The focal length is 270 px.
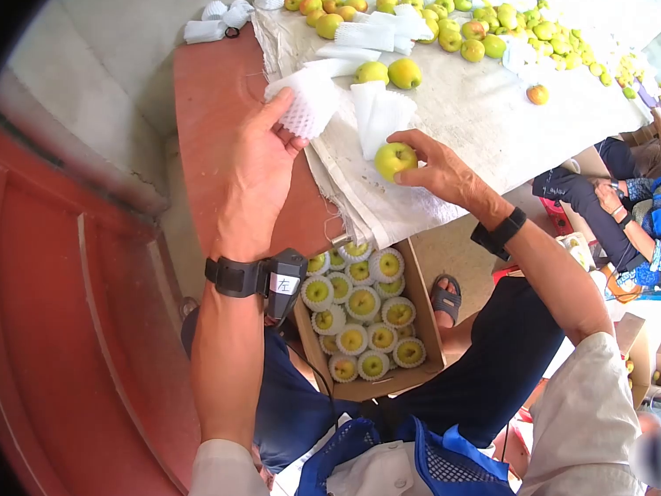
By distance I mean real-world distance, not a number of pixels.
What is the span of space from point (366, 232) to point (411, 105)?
196 millimetres

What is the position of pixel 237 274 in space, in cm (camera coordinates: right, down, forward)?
(-8.7, 2.3, 24.1)

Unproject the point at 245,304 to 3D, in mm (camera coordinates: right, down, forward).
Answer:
(-87, 56, 259)

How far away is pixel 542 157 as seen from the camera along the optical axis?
0.442 meters

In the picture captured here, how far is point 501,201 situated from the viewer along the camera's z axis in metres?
0.283

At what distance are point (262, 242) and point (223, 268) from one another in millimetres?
46

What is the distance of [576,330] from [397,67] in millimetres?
531

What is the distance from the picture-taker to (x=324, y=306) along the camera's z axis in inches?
23.91

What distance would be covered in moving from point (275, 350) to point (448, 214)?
34.9 cm

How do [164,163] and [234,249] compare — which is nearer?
[234,249]

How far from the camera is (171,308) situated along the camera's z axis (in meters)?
0.712

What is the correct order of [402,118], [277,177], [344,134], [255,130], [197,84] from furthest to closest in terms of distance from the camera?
[197,84]
[344,134]
[402,118]
[277,177]
[255,130]

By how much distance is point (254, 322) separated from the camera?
27.1 cm

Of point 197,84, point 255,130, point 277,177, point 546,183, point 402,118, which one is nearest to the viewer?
point 255,130

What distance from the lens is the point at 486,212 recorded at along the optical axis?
0.971 ft

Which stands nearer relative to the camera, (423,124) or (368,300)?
(423,124)

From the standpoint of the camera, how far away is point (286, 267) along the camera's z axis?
24.6 cm

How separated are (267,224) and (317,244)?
0.157 metres

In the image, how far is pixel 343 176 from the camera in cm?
40.8

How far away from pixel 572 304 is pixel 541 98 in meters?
0.524

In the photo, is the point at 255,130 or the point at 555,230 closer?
the point at 255,130

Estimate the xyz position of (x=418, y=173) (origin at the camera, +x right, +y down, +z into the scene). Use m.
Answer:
(0.109, -0.095, 0.321)

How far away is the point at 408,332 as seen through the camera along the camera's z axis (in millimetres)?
662
